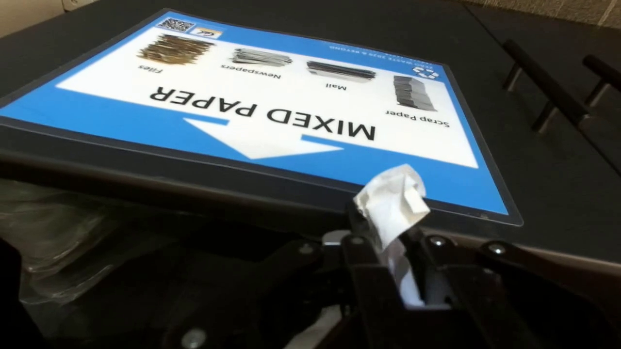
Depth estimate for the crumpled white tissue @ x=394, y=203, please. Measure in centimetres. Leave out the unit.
14.8
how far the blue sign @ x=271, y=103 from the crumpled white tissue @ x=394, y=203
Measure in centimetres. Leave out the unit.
12.0
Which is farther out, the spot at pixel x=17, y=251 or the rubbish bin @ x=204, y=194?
spot at pixel x=17, y=251
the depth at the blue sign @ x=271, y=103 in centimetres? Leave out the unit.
23.3
